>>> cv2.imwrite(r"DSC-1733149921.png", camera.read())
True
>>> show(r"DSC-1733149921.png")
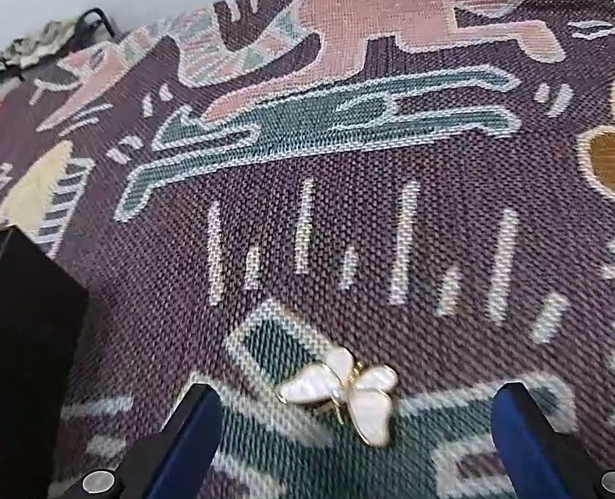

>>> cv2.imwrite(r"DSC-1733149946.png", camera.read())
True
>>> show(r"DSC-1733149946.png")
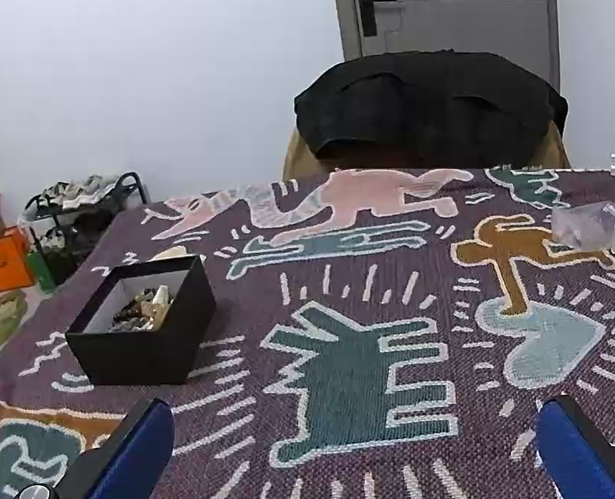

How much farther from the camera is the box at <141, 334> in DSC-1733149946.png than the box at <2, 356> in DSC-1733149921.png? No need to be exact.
7 inches.
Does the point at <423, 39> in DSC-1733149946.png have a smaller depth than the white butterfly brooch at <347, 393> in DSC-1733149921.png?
No.
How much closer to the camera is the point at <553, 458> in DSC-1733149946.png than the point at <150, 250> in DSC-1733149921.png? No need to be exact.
5 inches.
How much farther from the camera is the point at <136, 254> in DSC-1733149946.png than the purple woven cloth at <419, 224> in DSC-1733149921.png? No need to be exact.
17 inches.
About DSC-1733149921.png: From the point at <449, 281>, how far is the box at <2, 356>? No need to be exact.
7 inches.
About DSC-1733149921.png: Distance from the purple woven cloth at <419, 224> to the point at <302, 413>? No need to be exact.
4 inches.
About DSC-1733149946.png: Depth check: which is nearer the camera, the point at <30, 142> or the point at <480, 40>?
The point at <480, 40>.
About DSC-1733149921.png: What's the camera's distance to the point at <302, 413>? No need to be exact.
6 inches.
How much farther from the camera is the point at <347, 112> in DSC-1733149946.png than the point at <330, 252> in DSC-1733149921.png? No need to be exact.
23 inches.
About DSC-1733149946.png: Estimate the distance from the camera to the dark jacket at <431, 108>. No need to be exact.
30 inches.
